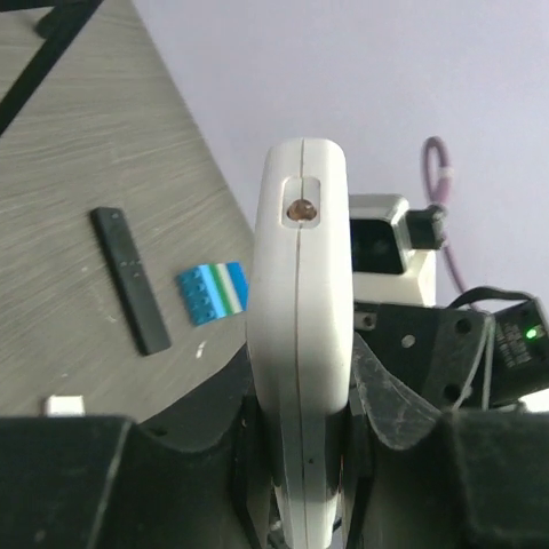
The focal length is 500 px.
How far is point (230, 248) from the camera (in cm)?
71.4
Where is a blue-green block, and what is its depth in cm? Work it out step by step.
Pixel: (213, 289)
Endpoints: (205, 264), (223, 317)
Apparent size = √((223 − 205)² + (317 − 264)²) = 56 px
Physical size ≈ 6.5 cm
Distance = focal length × physical size / apparent size = 500 × 6.5 / 56 = 58.0 cm
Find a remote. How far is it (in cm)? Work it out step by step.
Pixel: (299, 332)
Endpoints: (248, 343), (351, 343)
Apparent size = 351 − 248 = 103 px
Physical size ≈ 1.6 cm
Distance = focal length × physical size / apparent size = 500 × 1.6 / 103 = 7.8 cm
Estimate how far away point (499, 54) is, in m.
0.679
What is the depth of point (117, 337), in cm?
45.0
